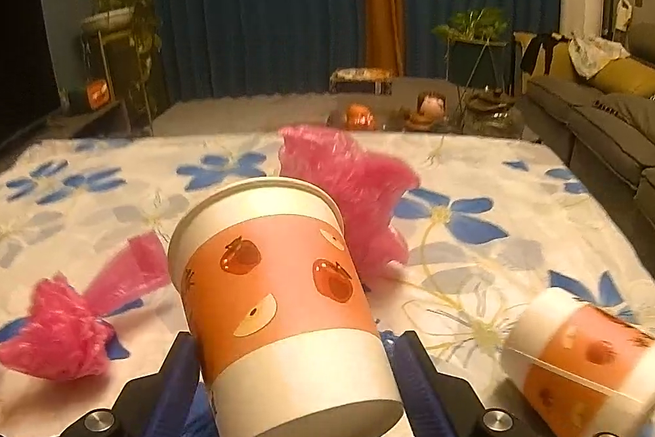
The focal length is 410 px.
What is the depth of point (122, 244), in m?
0.315
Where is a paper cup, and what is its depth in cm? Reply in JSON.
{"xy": [300, 384], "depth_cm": 8.8}
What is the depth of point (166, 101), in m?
3.065
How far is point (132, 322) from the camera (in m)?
0.241
